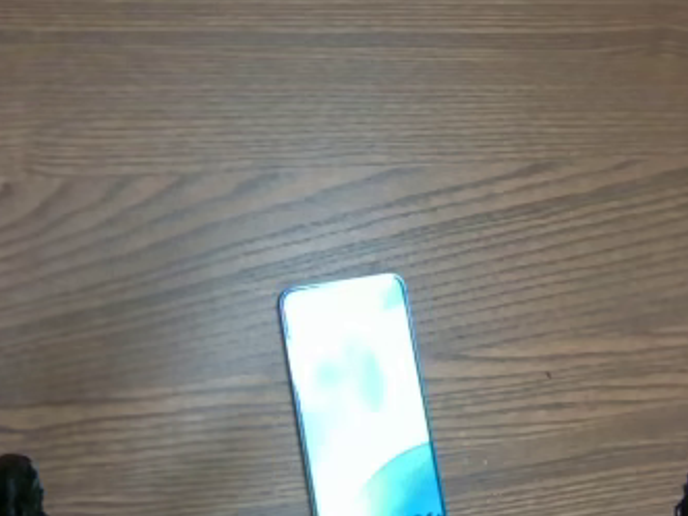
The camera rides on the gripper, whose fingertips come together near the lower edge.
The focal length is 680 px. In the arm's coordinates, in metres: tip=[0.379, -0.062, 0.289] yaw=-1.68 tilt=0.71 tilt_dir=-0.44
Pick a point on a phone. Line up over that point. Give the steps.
Phone: pixel (351, 345)
Spot straight below the gripper: (228, 420)
Error right in the picture ~ 0.068 m
Error up in the picture ~ 0.043 m
Picture right, in the arm's axes = (cos(yaw), sin(yaw)) = (cos(-1.68), sin(-1.68)) = (-0.109, -0.994)
Picture up, in the arm's axes = (-sin(yaw), cos(yaw)) = (0.994, -0.109)
Move = error right * picture right + error up * picture up = 0.068 * (-0.109, -0.994) + 0.043 * (0.994, -0.109) = (0.035, -0.072) m
Goal = tip + move = (0.379, -0.062) + (0.035, -0.072) = (0.414, -0.134) m
Length of the move = sqrt(0.035**2 + (-0.072)**2) = 0.080 m
Lined up before the move (within 0.02 m)? 0.080 >= 0.02, so no
